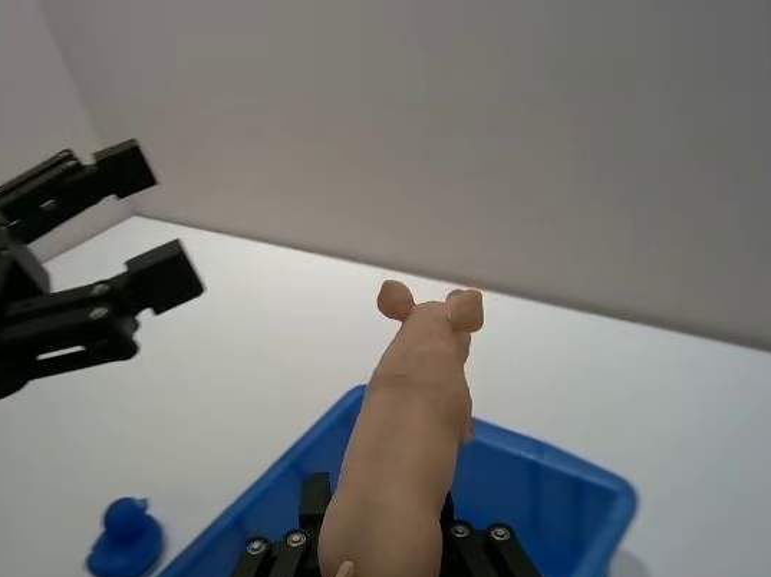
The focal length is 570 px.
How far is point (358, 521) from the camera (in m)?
0.131
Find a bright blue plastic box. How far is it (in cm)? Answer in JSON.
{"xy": [569, 508], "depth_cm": 29.6}
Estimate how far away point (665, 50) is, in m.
0.357
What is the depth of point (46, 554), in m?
0.413
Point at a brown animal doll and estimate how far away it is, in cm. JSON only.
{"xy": [381, 541], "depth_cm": 12.7}
